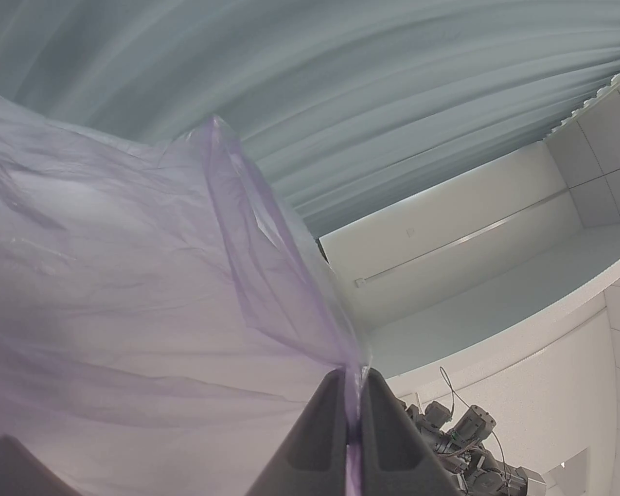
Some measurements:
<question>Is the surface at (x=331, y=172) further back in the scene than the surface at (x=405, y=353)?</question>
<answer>No</answer>
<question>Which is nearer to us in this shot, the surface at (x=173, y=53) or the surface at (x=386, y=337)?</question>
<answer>surface at (x=173, y=53)</answer>
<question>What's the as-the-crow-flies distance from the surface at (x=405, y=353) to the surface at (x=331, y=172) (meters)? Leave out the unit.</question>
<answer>1.20</answer>
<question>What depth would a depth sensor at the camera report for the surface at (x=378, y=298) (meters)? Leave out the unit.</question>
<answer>2.31</answer>
